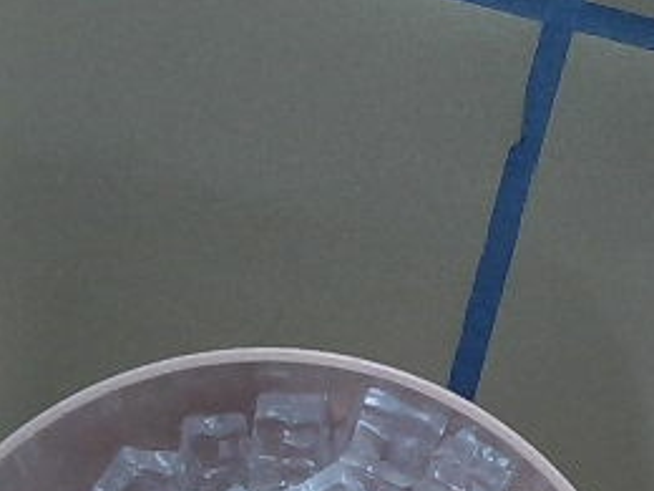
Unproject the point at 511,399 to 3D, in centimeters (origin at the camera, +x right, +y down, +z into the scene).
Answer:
(6.1, 5.0, 37.6)

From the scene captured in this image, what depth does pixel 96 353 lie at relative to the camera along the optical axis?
391 mm

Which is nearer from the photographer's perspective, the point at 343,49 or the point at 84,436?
the point at 84,436

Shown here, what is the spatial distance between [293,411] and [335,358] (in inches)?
2.04

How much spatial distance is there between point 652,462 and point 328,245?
12.8 cm

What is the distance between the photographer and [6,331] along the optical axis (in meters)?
0.40

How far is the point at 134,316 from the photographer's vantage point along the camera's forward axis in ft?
1.28

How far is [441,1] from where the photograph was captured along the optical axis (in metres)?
0.39

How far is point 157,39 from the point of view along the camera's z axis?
0.40m

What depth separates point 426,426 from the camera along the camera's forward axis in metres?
0.31

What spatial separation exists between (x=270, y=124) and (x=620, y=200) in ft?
0.38

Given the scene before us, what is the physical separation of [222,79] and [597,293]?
14.1cm

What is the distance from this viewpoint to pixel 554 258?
0.38 m

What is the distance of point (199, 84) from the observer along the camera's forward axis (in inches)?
15.48

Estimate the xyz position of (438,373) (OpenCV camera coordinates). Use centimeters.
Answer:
(3.7, 4.2, 38.0)

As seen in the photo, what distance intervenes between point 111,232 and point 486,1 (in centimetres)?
14.4

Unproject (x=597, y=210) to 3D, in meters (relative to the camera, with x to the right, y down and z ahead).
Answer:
(0.088, -0.012, 0.377)

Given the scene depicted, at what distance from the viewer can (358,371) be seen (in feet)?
0.95

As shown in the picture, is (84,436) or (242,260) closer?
(84,436)
